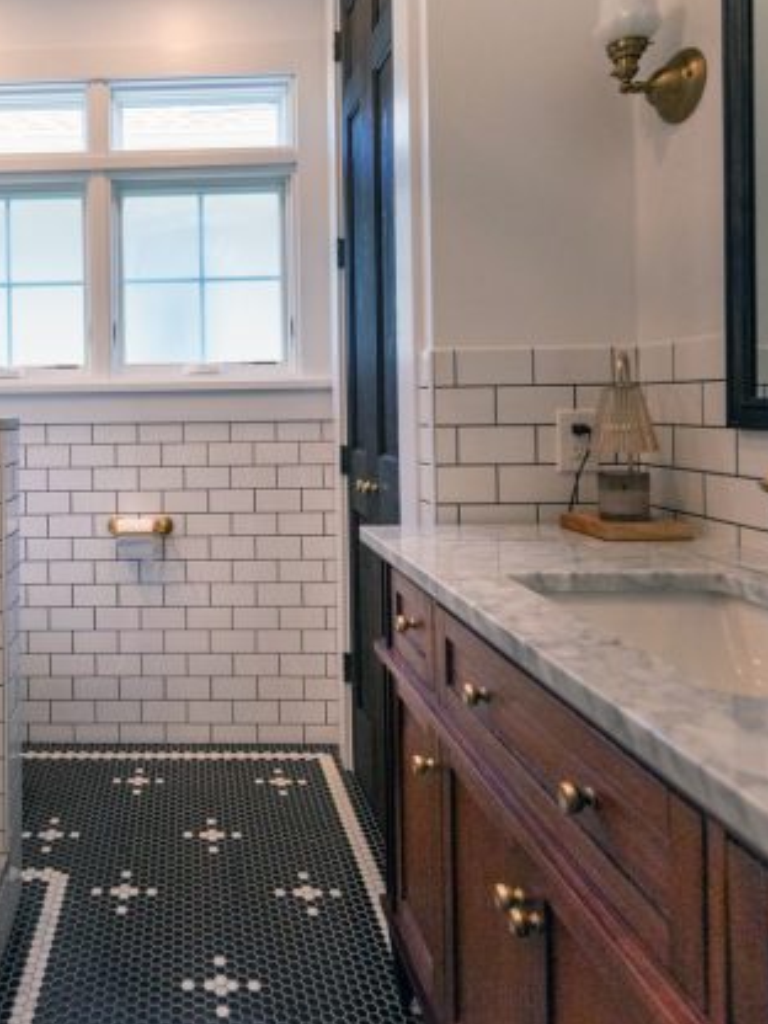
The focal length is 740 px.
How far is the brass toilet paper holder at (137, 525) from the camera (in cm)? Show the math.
Endpoints: (107, 526), (174, 526)
True span ~ 23.2 cm
Apparent span = 174 - 107 = 67 px
Depth = focal length * true span / apparent span = 740 * 23.2 / 67 = 256.2 cm
